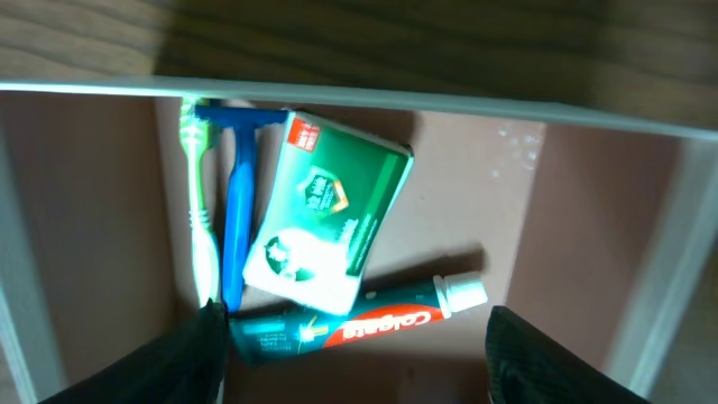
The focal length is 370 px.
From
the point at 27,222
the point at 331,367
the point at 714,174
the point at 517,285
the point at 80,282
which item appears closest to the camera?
the point at 714,174

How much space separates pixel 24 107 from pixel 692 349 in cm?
33.2

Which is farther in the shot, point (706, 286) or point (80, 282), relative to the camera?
point (706, 286)

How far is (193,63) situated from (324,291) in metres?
0.123

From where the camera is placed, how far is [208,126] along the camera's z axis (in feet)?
0.520

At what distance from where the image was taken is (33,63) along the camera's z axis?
173 mm

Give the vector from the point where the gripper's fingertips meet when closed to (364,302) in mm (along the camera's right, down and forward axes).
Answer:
(5, 18, 95)

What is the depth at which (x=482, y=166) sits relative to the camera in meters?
0.178

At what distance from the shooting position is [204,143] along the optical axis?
0.523ft

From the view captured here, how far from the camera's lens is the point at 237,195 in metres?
0.167

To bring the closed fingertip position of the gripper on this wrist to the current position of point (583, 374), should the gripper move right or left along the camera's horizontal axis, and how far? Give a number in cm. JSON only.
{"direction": "right", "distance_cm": 3.9}

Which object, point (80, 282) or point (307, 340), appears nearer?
point (80, 282)

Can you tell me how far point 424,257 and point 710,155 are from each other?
12.6 cm

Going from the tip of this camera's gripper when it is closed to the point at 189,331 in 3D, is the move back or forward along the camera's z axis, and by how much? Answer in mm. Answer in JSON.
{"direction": "back", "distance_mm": 19}

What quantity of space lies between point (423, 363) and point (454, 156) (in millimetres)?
126

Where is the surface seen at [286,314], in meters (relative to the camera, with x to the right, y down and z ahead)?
(-0.036, 0.060, 0.190)

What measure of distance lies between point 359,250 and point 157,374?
10.6cm

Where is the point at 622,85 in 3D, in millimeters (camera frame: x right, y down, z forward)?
(122, -52, 165)

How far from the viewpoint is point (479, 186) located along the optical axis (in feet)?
0.594

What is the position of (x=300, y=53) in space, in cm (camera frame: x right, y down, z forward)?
(-2.5, -6.7, 16.6)

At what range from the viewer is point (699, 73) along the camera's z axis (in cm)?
16.2

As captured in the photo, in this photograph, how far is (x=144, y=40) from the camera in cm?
16.7

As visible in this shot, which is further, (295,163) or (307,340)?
(307,340)

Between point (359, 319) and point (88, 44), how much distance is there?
0.612 feet

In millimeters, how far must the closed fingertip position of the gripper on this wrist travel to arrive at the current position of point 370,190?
71

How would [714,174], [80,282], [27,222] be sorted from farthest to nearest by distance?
[80,282]
[27,222]
[714,174]

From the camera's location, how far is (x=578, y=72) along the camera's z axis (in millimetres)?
164
